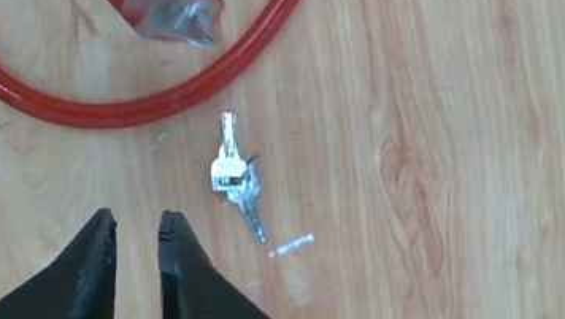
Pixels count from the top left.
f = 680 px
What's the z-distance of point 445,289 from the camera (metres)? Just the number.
0.404
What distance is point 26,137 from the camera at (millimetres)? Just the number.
312
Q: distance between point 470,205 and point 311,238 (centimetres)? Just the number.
9.8
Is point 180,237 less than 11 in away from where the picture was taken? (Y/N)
Y
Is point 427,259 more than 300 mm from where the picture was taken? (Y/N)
Y
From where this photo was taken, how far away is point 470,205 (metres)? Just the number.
0.408
